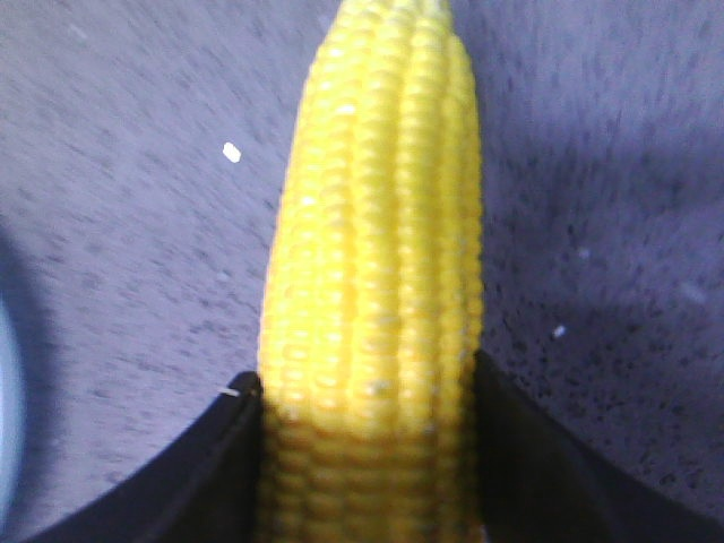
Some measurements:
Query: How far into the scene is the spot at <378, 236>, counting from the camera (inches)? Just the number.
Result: 3.8
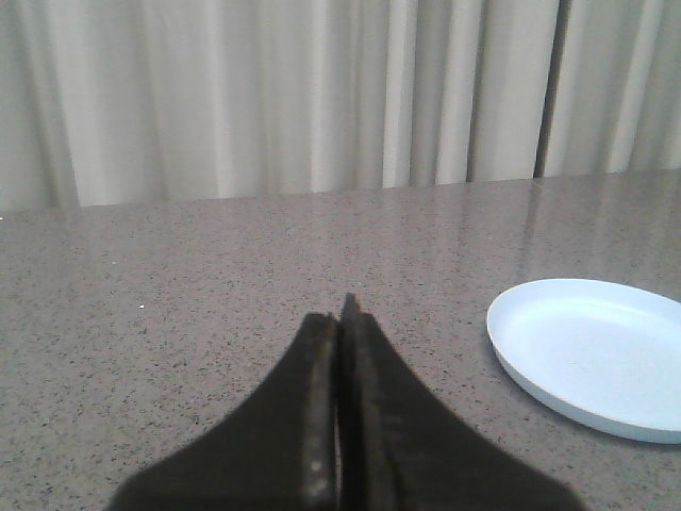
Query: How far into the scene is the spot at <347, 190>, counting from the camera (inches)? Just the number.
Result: 30.6
